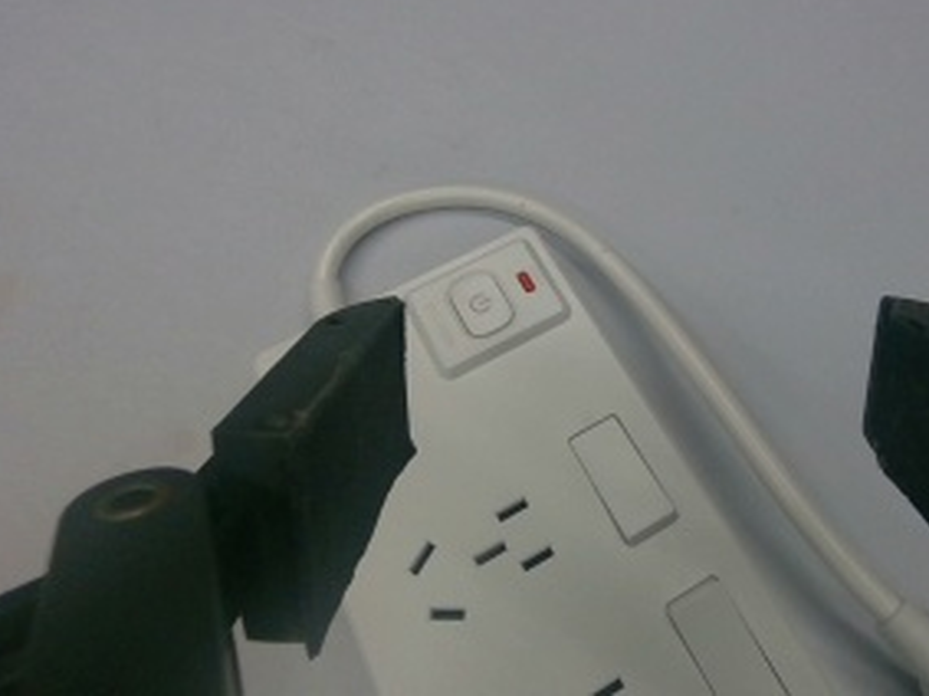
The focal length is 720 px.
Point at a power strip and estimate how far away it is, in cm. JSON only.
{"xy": [562, 579], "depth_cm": 16.1}
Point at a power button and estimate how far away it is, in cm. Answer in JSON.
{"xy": [480, 303], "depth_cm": 19.2}
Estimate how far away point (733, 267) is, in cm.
22.8
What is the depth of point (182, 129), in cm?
25.7
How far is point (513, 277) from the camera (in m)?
0.197
